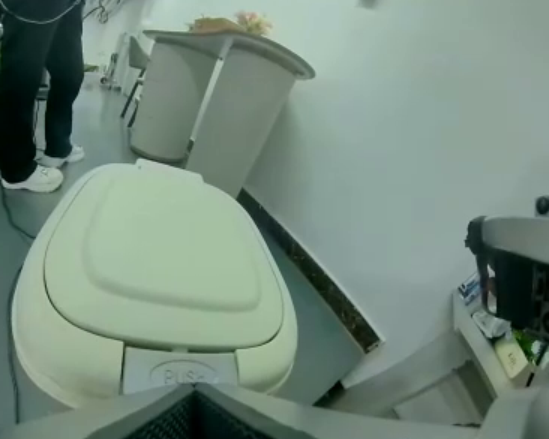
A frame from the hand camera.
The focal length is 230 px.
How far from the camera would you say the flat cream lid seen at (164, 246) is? 15.8 cm.
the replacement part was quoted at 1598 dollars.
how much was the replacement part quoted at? it was quoted at 1598 dollars.
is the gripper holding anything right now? nothing that i can see
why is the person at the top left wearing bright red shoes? the shoes are actually white, not red.
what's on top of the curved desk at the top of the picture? there are some flowers on top of it.
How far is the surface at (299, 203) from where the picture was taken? 119.7 cm.
